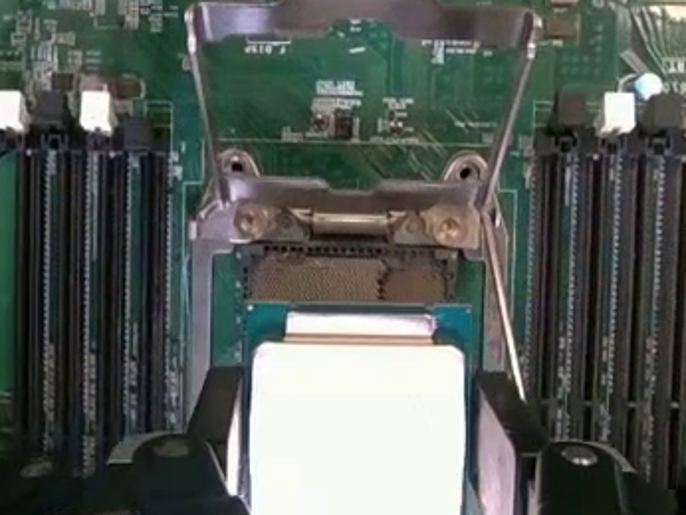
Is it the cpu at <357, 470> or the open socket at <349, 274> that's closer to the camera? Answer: The cpu.
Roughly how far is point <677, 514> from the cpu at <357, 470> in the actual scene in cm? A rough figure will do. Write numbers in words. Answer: Five centimetres.
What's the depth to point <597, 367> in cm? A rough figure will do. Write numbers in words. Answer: Twenty centimetres.
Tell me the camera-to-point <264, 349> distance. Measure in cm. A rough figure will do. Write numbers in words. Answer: Fourteen centimetres.
